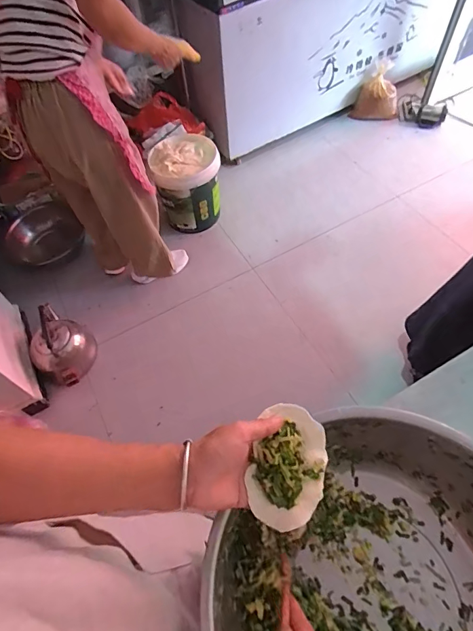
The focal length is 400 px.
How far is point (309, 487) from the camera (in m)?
0.418
